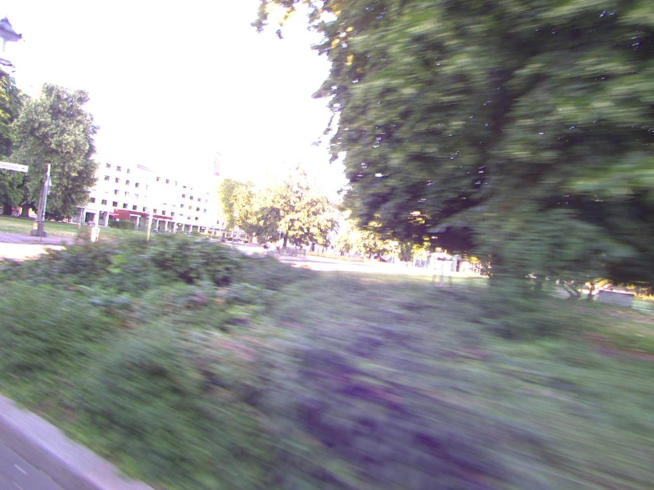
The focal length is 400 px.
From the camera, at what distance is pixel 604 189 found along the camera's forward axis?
13.1 feet

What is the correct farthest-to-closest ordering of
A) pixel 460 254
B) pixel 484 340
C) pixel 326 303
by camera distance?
pixel 460 254 → pixel 326 303 → pixel 484 340

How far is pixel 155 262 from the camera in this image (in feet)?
19.0

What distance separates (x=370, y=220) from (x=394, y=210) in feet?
9.71

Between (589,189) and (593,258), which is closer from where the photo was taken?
(589,189)

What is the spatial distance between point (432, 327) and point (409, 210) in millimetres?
4172

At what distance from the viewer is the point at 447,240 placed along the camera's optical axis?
11.0 meters

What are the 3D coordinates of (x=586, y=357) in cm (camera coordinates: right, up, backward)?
(210, -88, -332)

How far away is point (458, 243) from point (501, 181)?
172 inches

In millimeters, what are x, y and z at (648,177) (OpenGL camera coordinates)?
(2869, 579, -3724)

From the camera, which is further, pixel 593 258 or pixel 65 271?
pixel 65 271

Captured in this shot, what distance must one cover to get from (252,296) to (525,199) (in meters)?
3.39

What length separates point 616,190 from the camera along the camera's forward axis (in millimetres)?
3975

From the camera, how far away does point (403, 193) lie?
755cm

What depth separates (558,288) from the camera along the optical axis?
345cm

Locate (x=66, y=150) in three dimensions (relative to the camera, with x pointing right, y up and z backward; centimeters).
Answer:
(-1574, 547, -2390)

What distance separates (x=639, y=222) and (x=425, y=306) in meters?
2.39

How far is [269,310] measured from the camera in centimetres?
492

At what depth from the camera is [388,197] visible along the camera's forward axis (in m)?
8.58

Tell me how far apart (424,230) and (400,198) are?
12.6 feet

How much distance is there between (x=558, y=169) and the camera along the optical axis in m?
4.51

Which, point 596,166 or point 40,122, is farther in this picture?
point 40,122

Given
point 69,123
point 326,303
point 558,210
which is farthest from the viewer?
point 69,123
